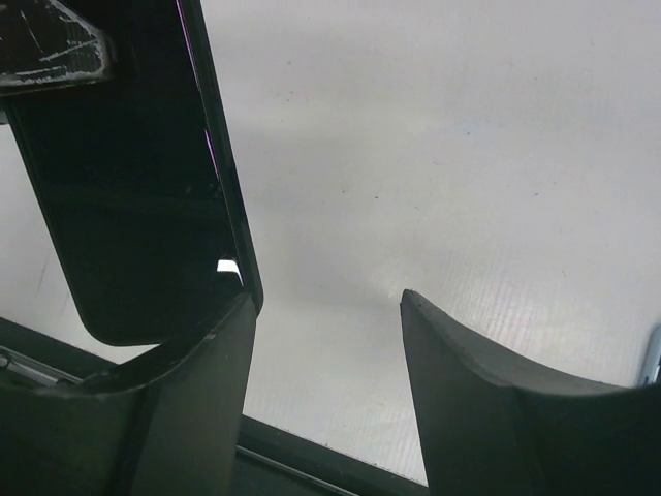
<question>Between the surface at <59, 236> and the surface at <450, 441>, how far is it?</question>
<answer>Roughly 14.2 cm.</answer>
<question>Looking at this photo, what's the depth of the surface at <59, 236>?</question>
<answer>Somewhere near 14.1 cm.</answer>
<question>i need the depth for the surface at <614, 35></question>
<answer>32.9 cm, roughly.</answer>
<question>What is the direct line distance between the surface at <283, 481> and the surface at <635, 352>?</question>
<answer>Estimated: 30.5 cm.</answer>
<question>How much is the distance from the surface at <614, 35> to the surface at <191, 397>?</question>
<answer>Just about 41.5 cm.</answer>
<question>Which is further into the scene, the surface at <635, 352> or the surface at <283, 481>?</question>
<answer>The surface at <283, 481> is further.</answer>
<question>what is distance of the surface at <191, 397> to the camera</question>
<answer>The camera is 8.8 cm from the surface at <191, 397>.</answer>
